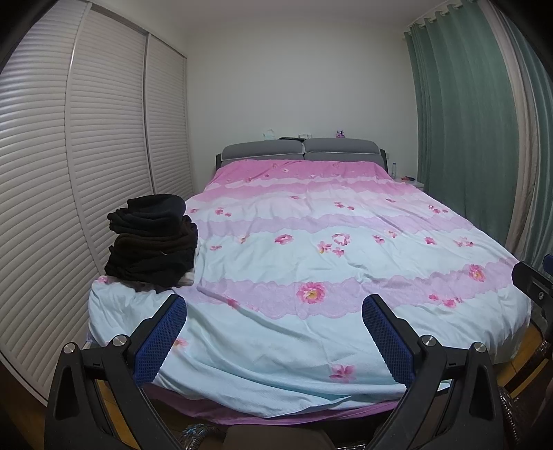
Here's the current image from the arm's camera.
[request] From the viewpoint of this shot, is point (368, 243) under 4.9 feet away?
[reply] Yes.
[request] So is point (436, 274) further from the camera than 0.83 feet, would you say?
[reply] Yes.
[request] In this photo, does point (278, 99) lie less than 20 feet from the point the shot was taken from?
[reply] Yes.
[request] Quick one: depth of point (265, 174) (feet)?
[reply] 5.6
